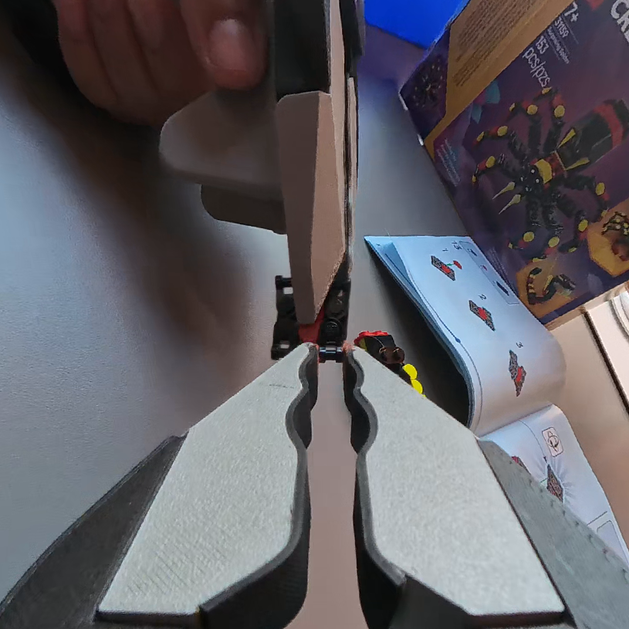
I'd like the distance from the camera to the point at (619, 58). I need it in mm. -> 261 millimetres.
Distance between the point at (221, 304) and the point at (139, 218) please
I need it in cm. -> 4.6 centimetres.
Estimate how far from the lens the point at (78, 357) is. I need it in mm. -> 161 millimetres.
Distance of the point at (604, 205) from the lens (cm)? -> 26.9 centimetres.
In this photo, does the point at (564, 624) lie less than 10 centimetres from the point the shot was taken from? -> Yes.
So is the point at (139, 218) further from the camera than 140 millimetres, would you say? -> Yes.
